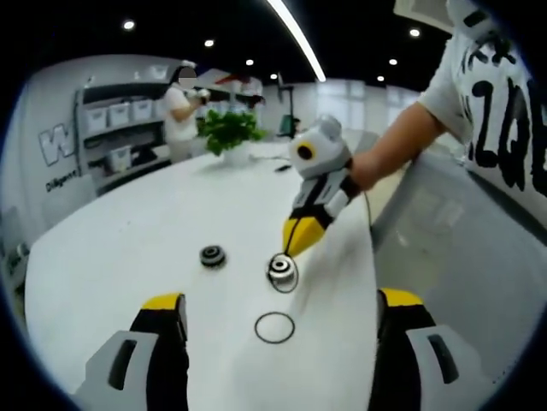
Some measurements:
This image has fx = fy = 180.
the spot at pixel x=308, y=322 distance from viewpoint: 18 cm
greater camera distance (the spot at pixel x=244, y=145, the spot at pixel x=208, y=296): The spot at pixel x=244, y=145
sensor-to-spot at pixel x=226, y=178 distance: 70 cm
the spot at pixel x=208, y=296 / the spot at pixel x=226, y=178 distance: 56 cm
more remote of the spot at pixel x=225, y=302 and the spot at pixel x=178, y=272: The spot at pixel x=178, y=272
the spot at pixel x=178, y=272 to the spot at pixel x=308, y=322 straight line: 21 cm
